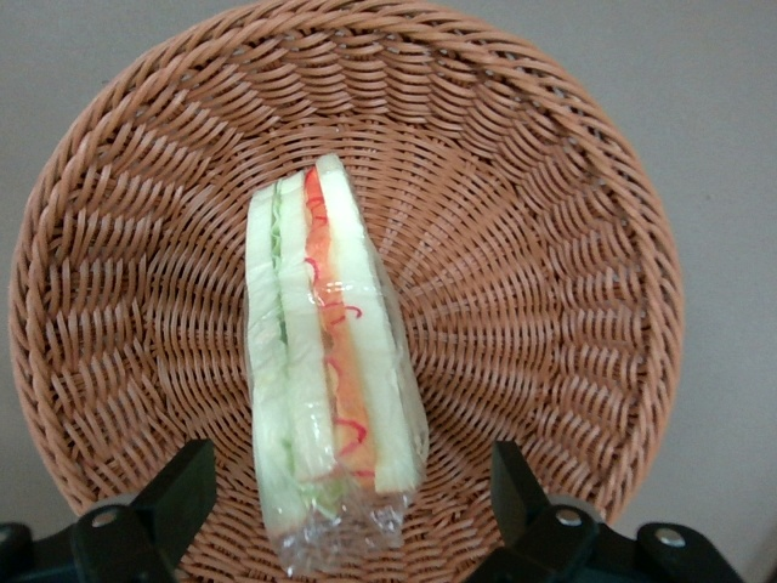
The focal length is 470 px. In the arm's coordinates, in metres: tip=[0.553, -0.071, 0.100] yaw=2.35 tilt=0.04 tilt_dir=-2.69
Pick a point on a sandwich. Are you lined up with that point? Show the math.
Sandwich: pixel (323, 366)
Going straight down, the gripper lands at: (356, 448)
Gap right in the image ~ -0.009 m
Gap up in the image ~ 0.032 m
Image right, in the arm's axes = (cos(yaw), sin(yaw)) = (cos(2.35), sin(2.35)) = (-0.703, 0.711)
Image up, in the arm's axes = (-sin(yaw), cos(yaw)) = (-0.711, -0.703)
Move = gap right * image right + gap up * image up = -0.009 * (-0.703, 0.711) + 0.032 * (-0.711, -0.703) = (-0.016, -0.029) m
Target = tip + move = (0.553, -0.071) + (-0.016, -0.029) = (0.537, -0.100) m
Length of the move = sqrt((-0.016)**2 + (-0.029)**2) = 0.033 m
Lined up (within 0.02 m)? 0.033 >= 0.02, so no
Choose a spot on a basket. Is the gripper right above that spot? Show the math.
Basket: pixel (521, 242)
Going straight down, the gripper lands at: (356, 448)
Gap right in the image ~ 0.081 m
Gap up in the image ~ 0.069 m
Image right, in the arm's axes = (cos(yaw), sin(yaw)) = (cos(2.35), sin(2.35)) = (-0.703, 0.711)
Image up, in the arm's axes = (-sin(yaw), cos(yaw)) = (-0.711, -0.703)
Move = gap right * image right + gap up * image up = 0.081 * (-0.703, 0.711) + 0.069 * (-0.711, -0.703) = (-0.106, 0.009) m
Target = tip + move = (0.553, -0.071) + (-0.106, 0.009) = (0.447, -0.062) m
Length of the move = sqrt((-0.106)**2 + 0.009**2) = 0.106 m
Lined up (within 0.02 m)? 0.106 >= 0.02, so no
